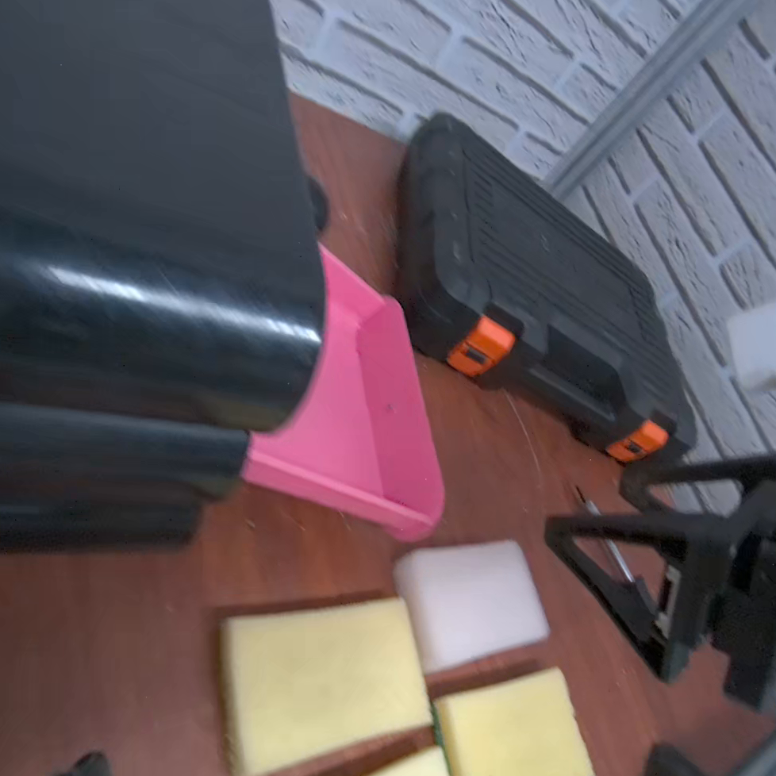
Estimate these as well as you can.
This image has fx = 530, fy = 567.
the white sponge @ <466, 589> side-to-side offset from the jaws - right by 5.7cm
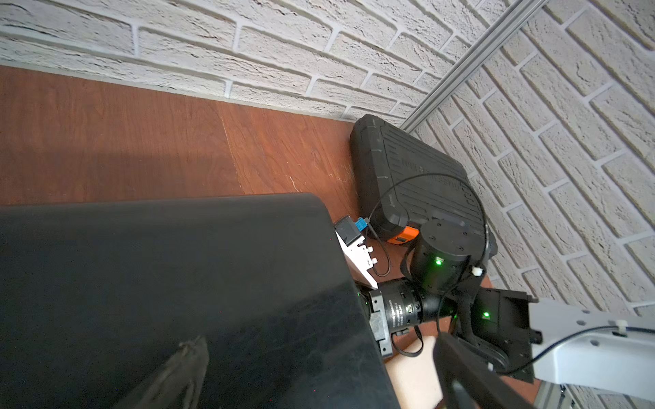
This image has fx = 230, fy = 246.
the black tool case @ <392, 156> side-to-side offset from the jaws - right by 14.5cm
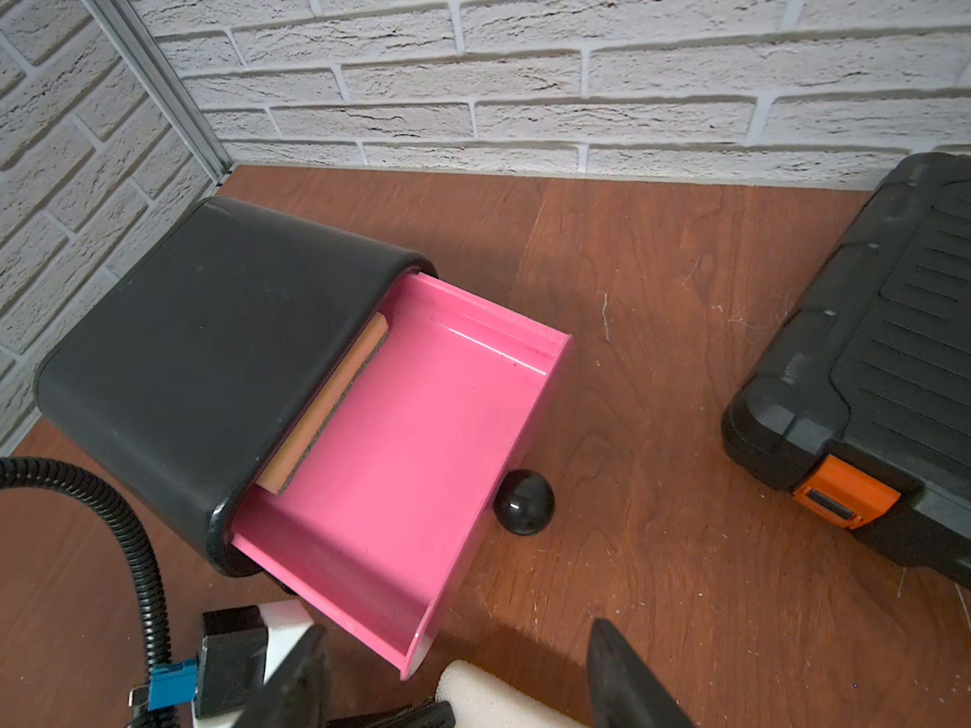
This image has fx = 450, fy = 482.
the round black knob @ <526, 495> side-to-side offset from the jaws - right by 3.3cm
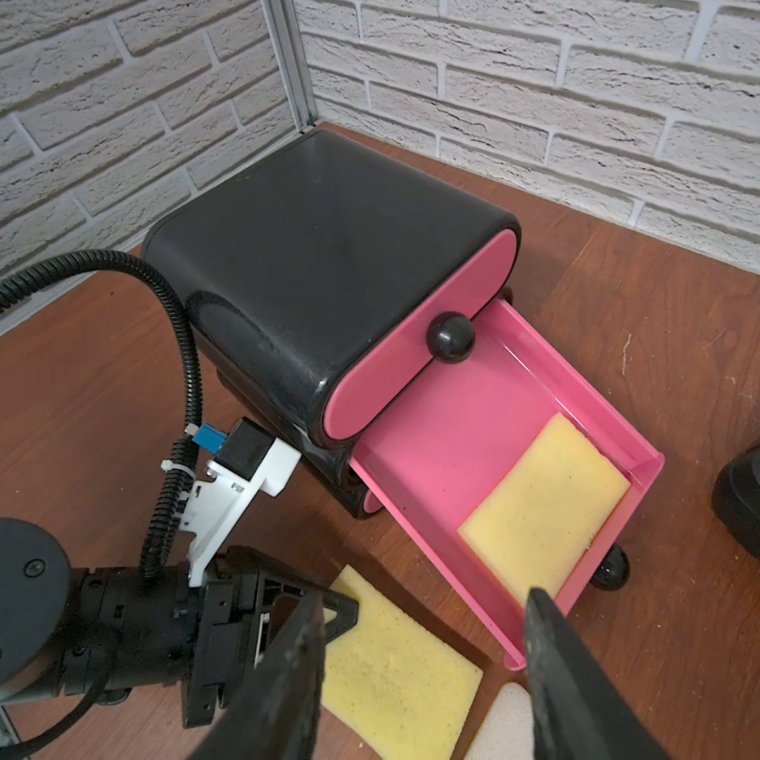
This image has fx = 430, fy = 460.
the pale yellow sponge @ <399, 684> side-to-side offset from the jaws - left by 1.9cm
